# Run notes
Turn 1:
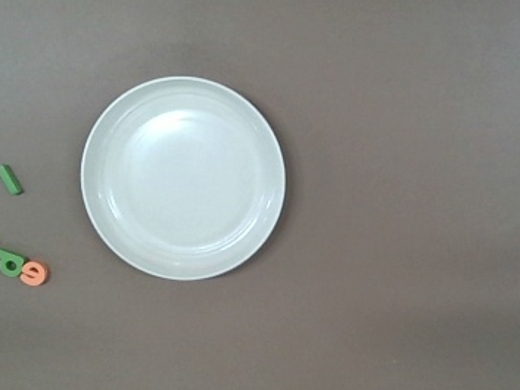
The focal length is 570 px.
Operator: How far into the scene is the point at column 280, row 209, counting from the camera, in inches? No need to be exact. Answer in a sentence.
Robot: The picture puts the point at column 280, row 209 at a depth of 22 inches.
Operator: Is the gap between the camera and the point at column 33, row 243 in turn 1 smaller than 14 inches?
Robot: no
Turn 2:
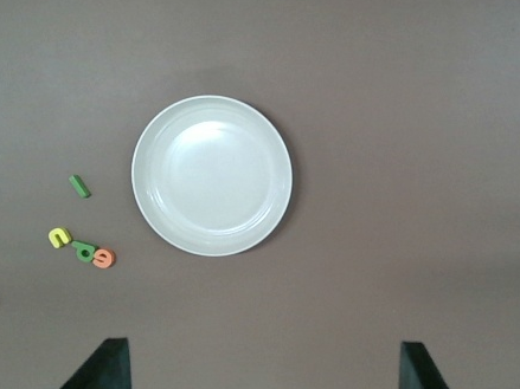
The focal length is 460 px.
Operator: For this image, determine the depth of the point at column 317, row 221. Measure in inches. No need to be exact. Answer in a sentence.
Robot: The point at column 317, row 221 lies at roughly 23 inches from the camera.
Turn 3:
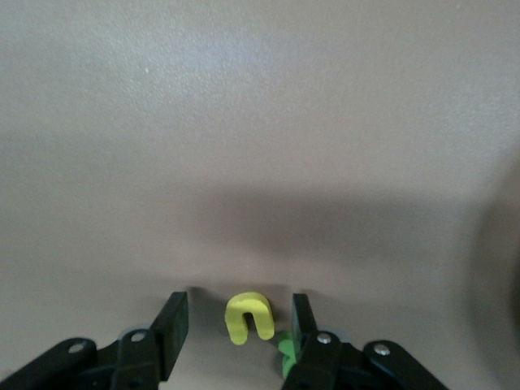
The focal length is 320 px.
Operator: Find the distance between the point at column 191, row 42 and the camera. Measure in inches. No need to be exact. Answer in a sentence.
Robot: From the lens, the point at column 191, row 42 is about 6 inches away.
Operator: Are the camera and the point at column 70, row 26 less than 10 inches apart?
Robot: yes
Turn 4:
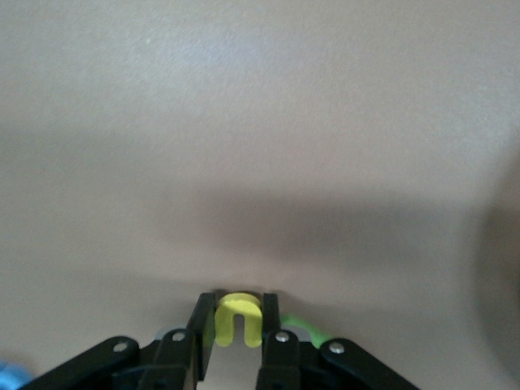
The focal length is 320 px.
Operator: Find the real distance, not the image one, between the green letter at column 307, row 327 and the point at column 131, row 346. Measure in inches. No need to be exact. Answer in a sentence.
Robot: Between the green letter at column 307, row 327 and the point at column 131, row 346, the distance is 4 inches.
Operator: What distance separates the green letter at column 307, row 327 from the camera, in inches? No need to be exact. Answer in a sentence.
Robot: The green letter at column 307, row 327 sits 7 inches from the camera.
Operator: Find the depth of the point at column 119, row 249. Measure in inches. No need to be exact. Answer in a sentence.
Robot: The picture puts the point at column 119, row 249 at a depth of 6 inches.
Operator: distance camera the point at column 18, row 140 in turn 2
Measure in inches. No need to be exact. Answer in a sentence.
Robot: In camera coordinates, the point at column 18, row 140 in turn 2 has a depth of 25 inches.
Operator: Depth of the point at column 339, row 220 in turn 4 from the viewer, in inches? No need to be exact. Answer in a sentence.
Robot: The scene depth at the point at column 339, row 220 in turn 4 is 6 inches.
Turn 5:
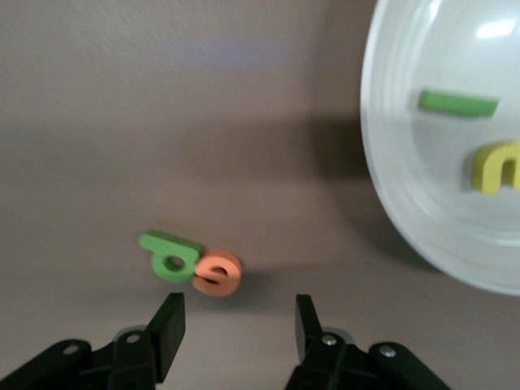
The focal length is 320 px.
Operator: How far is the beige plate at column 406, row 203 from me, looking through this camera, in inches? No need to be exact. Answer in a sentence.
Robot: The estimated depth of the beige plate at column 406, row 203 from the camera is 6 inches.
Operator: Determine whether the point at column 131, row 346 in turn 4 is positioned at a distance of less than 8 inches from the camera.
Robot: yes
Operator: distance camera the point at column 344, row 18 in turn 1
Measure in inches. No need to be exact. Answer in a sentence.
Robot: The point at column 344, row 18 in turn 1 has a depth from the camera of 22 inches.
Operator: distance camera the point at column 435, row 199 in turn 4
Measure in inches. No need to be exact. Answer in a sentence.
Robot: Relative to the camera, the point at column 435, row 199 in turn 4 sits at a depth of 6 inches.
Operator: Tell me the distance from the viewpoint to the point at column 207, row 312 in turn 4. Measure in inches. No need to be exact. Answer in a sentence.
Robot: The point at column 207, row 312 in turn 4 has a depth from the camera of 6 inches.
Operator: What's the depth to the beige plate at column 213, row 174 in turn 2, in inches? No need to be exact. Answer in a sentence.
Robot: From the lens, the beige plate at column 213, row 174 in turn 2 is about 23 inches away.
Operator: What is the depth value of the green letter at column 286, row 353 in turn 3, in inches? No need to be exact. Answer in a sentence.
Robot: The distance from the camera to the green letter at column 286, row 353 in turn 3 is 6 inches.
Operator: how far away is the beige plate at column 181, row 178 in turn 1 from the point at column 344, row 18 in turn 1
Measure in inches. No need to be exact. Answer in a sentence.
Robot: The distance from the point at column 344, row 18 in turn 1 to the beige plate at column 181, row 178 in turn 1 is 9 inches.
